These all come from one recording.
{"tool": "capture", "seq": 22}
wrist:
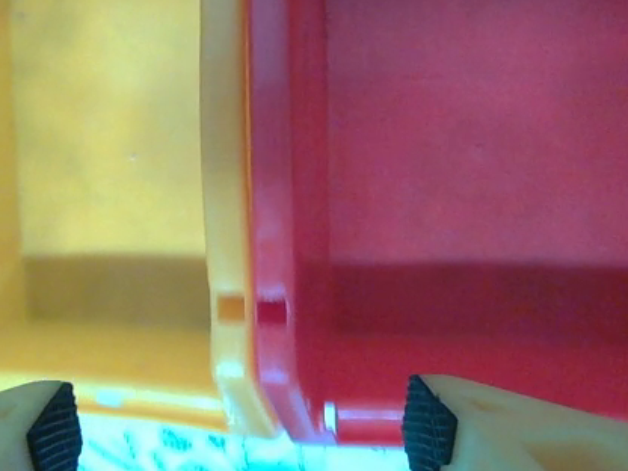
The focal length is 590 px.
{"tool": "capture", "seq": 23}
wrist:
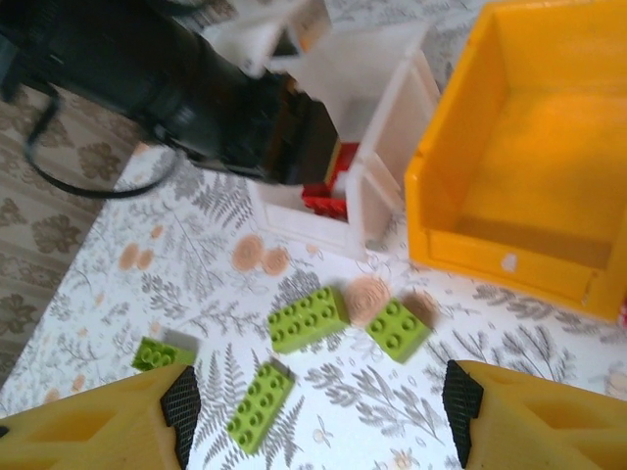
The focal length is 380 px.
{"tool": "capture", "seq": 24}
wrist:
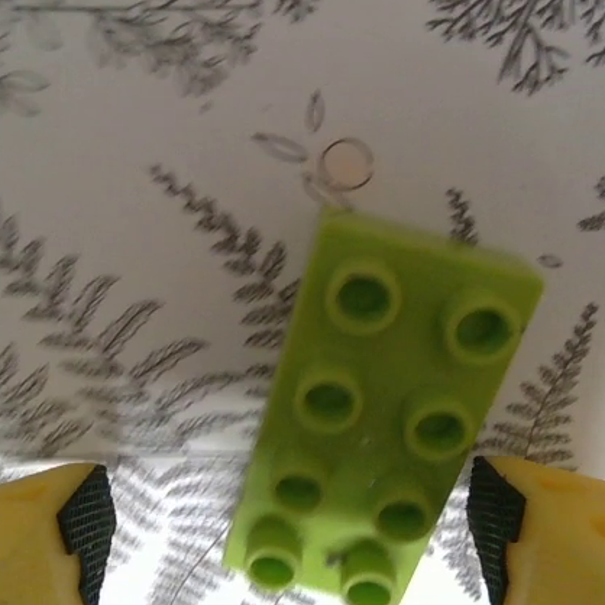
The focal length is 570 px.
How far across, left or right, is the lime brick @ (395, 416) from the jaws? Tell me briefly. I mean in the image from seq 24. Looks like 1.5 cm right.
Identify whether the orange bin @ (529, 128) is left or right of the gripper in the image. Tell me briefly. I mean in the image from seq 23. Looks like right.
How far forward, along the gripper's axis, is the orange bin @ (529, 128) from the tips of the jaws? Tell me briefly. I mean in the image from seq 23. It's 22.3 cm.
